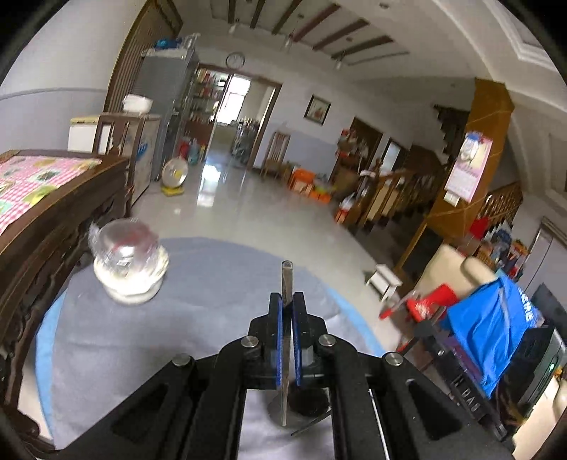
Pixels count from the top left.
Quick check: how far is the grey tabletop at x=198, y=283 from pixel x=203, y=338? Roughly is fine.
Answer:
About 17 centimeters
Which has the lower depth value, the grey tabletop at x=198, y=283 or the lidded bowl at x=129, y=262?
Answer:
The lidded bowl
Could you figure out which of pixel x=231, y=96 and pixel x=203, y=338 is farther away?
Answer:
Pixel x=231, y=96
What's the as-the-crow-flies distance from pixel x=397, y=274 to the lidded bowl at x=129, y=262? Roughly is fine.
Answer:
About 236 centimeters
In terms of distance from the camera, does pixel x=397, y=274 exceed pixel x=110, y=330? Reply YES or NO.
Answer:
YES
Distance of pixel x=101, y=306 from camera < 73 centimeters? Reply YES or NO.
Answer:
YES
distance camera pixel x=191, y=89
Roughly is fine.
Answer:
About 270 centimeters
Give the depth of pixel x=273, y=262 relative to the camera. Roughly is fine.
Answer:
About 75 centimeters
